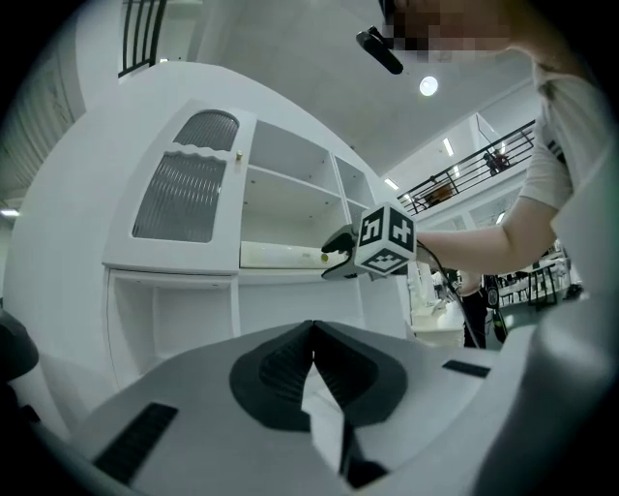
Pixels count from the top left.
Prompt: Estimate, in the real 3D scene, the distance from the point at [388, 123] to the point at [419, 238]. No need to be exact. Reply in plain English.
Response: ~544 cm

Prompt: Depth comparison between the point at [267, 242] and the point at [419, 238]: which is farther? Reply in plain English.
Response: Farther: the point at [267, 242]

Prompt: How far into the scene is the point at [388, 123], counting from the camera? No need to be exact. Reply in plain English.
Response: The camera is 338 cm from the point at [388, 123].

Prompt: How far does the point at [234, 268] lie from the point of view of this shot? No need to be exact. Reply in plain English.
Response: It's 28 cm away.

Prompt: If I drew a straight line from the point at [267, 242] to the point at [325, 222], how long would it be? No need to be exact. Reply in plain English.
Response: That's roughly 28 cm.

